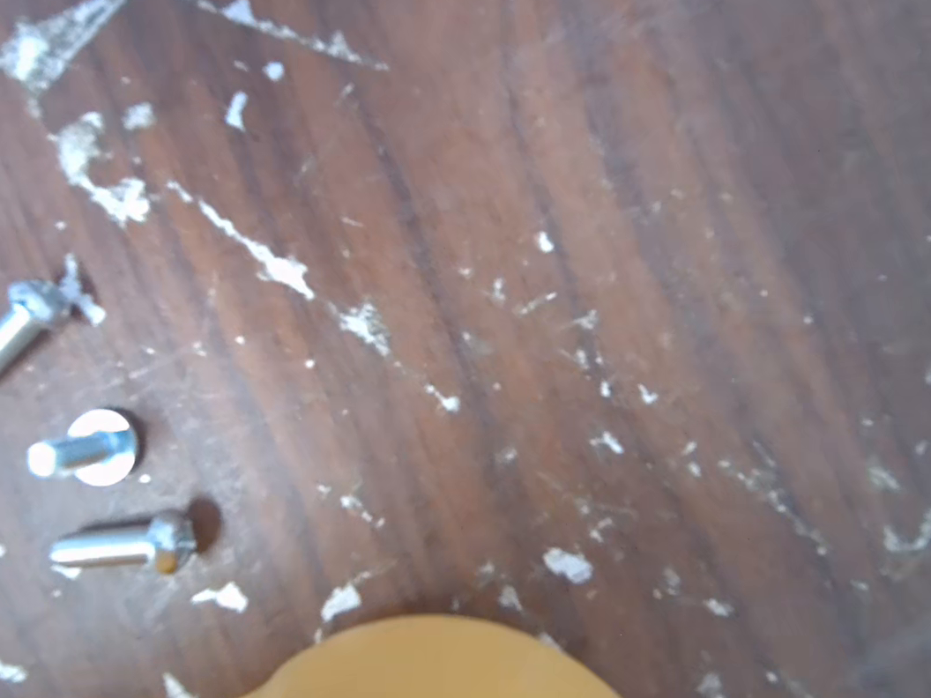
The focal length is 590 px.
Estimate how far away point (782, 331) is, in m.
0.10
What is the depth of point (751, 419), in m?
0.10
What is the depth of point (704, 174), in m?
0.10
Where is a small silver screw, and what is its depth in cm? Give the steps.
Position in the image: (93, 453)
Edge pixels: (52, 477), (132, 428)
Size in pixels = √((132 − 52)² + (477 − 428)²) = 94 px
Actual size ≈ 1.7 cm
Depth = focal length × actual size ÷ size in pixels = 590 × 1.7 ÷ 94 = 10.7 cm
